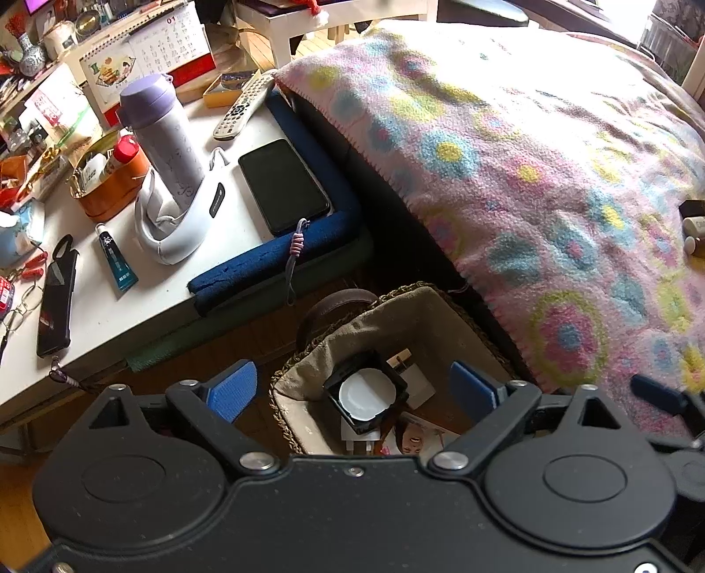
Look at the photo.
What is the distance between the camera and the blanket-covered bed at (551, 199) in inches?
10.0
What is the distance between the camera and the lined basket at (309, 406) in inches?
11.9
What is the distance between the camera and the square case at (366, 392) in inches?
12.3
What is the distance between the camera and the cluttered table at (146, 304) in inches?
13.1
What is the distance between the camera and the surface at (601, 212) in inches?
9.6
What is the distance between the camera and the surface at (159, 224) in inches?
13.5
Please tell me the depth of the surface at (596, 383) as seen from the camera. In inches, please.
7.9
